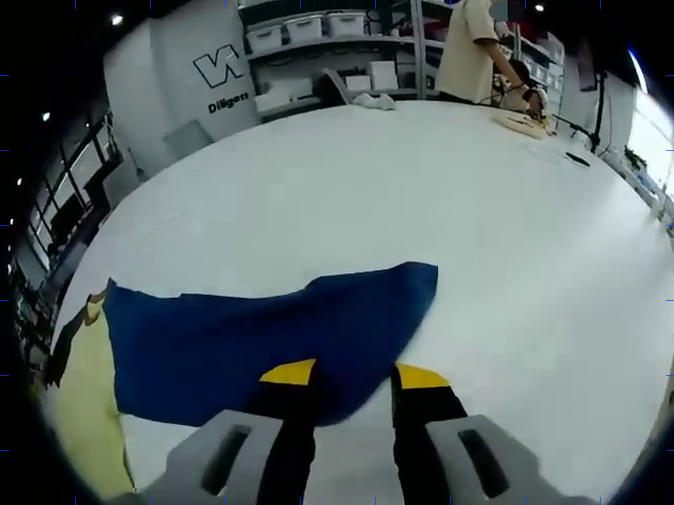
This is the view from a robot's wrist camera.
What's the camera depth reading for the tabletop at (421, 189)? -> Approx. 23.3 centimetres
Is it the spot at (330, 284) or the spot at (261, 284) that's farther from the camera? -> The spot at (261, 284)
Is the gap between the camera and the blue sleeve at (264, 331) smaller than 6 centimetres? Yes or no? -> No
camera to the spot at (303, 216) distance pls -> Approx. 22.2 centimetres
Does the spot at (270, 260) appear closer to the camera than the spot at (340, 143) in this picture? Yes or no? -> Yes
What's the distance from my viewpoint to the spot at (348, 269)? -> Approx. 16.9 centimetres
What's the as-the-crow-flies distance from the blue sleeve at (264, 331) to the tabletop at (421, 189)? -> Approx. 21.2 centimetres
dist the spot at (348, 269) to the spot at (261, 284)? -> Approx. 7.1 centimetres
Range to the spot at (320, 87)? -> Approx. 147.4 centimetres
